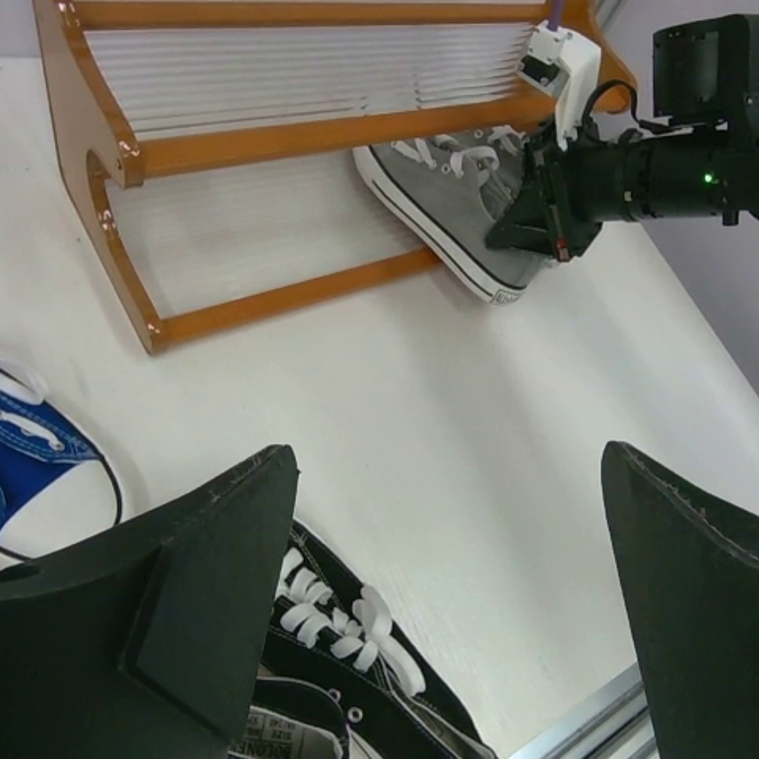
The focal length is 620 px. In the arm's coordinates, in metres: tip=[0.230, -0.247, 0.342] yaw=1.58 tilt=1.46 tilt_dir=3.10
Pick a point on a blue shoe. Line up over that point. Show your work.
Blue shoe: at (10, 451)
Where the gripper would land: (259, 658)
Error right in the image ≈ -0.168 m
Error up in the image ≈ 0.096 m
Image right, in the arm's axes = (cos(yaw), sin(yaw)) = (cos(1.58), sin(1.58)) = (-0.009, 1.000)
Image up, in the arm's axes = (-sin(yaw), cos(yaw)) = (-1.000, -0.009)
Move = error right · image right + error up · image up = -0.168 · (-0.009, 1.000) + 0.096 · (-1.000, -0.009) = (-0.094, -0.169) m
Goal = tip + move = (0.230, -0.247) + (-0.094, -0.169) = (0.136, -0.416) m
Length of the move = √((-0.094)² + (-0.169)²) = 0.193 m
Lined up before the move (within 0.02 m)? 0.193 ≥ 0.02, so no
